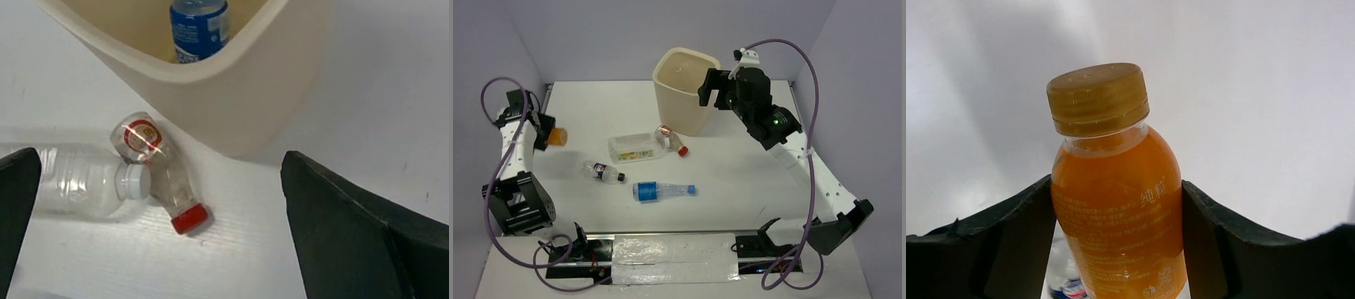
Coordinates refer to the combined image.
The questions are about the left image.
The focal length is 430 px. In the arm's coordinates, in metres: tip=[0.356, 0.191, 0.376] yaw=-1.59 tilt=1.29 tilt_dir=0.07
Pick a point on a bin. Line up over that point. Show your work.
Bin: at (295, 54)
Spot straight below the gripper: (268, 246)
Offset right in the picture ≈ 0.052 m
Offset up in the picture ≈ 0.129 m
Picture right, in the arm's axes = (cos(yaw), sin(yaw)) = (cos(-1.59), sin(-1.59)) = (-0.019, -1.000)
Picture up, in the arm's axes = (-sin(yaw), cos(yaw)) = (1.000, -0.019)
Move = offset right * picture right + offset up * picture up = 0.052 * (-0.019, -1.000) + 0.129 * (1.000, -0.019) = (0.128, -0.054) m
Goal = tip + move = (0.356, 0.191) + (0.128, -0.054) = (0.484, 0.137) m
Length of the move = sqrt(0.128^2 + (-0.054)^2) = 0.139 m
Lined up before moving (within 0.02 m)? 0.139 >= 0.02, so no
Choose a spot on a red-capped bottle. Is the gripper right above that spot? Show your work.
Red-capped bottle: at (166, 174)
Spot straight below the gripper: (268, 246)
Offset right in the picture ≈ -0.104 m
Offset up in the picture ≈ 0.078 m
Picture right, in the arm's axes = (cos(yaw), sin(yaw)) = (cos(-1.59), sin(-1.59)) = (-0.019, -1.000)
Picture up, in the arm's axes = (-sin(yaw), cos(yaw)) = (1.000, -0.019)
Move = offset right * picture right + offset up * picture up = -0.104 * (-0.019, -1.000) + 0.078 * (1.000, -0.019) = (0.080, 0.103) m
Goal = tip + move = (0.356, 0.191) + (0.080, 0.103) = (0.436, 0.294) m
Length of the move = sqrt(0.080^2 + 0.103^2) = 0.130 m
Lined up (within 0.02 m)? 0.130 >= 0.02, so no
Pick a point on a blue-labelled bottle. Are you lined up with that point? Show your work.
Blue-labelled bottle: at (198, 28)
Spot straight below the gripper: (268, 246)
Offset right in the picture ≈ -0.033 m
Offset up in the picture ≈ 0.184 m
Picture right, in the arm's axes = (cos(yaw), sin(yaw)) = (cos(-1.59), sin(-1.59)) = (-0.019, -1.000)
Picture up, in the arm's axes = (-sin(yaw), cos(yaw)) = (1.000, -0.019)
Move = offset right * picture right + offset up * picture up = -0.033 * (-0.019, -1.000) + 0.184 * (1.000, -0.019) = (0.185, 0.030) m
Goal = tip + move = (0.356, 0.191) + (0.185, 0.030) = (0.541, 0.221) m
Length of the move = sqrt(0.185^2 + 0.030^2) = 0.187 m
Lined up (within 0.02 m)? 0.187 >= 0.02, so no
